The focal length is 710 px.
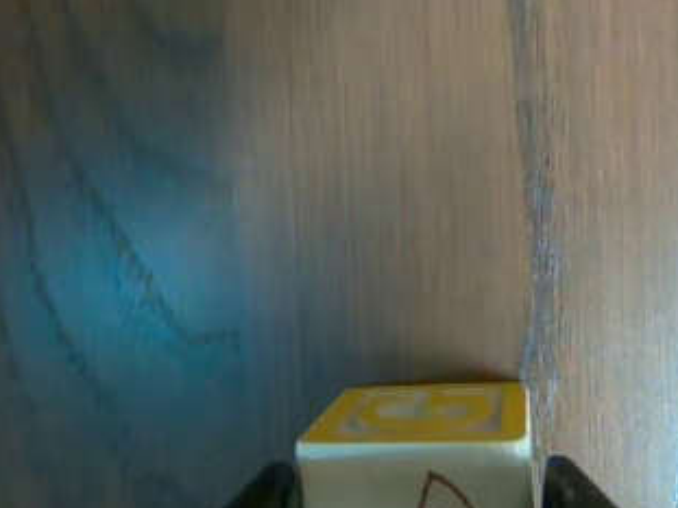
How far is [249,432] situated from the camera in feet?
0.407

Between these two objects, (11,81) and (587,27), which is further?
(11,81)

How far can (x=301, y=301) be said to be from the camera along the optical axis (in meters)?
0.120

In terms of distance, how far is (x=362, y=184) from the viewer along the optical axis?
0.381 feet

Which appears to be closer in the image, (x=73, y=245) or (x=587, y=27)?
(x=587, y=27)

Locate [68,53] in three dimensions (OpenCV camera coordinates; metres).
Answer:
(-0.047, -0.035, 0.129)

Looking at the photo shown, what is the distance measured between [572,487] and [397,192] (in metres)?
0.053

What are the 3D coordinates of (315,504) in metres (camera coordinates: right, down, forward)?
(-0.003, 0.031, 0.086)

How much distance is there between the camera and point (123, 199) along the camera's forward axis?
127 mm

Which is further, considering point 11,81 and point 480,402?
point 11,81

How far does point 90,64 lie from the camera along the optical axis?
0.128 m

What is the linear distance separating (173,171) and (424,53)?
0.047m

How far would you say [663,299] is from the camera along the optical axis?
105mm

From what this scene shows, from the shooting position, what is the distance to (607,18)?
10.5 centimetres

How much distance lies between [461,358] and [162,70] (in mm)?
70

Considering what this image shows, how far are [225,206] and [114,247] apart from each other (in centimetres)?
2.2

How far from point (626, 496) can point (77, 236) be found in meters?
0.103

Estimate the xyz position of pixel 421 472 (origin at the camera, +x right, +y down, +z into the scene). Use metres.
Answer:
(0.010, 0.026, 0.084)

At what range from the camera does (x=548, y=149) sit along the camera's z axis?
0.108 m

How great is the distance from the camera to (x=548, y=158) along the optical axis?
0.355ft
